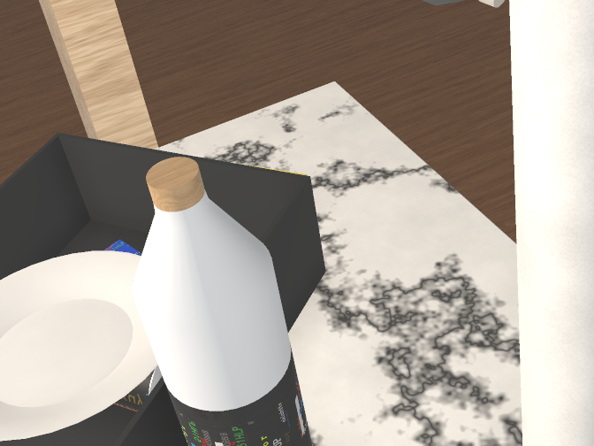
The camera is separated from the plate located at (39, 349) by 70.4 cm.
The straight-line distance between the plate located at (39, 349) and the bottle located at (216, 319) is 28.8 cm.
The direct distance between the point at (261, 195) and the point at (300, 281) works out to 9.1 cm.
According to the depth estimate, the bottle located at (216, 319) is 47.9 cm from the camera.
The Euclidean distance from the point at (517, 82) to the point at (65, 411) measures 47.4 cm.
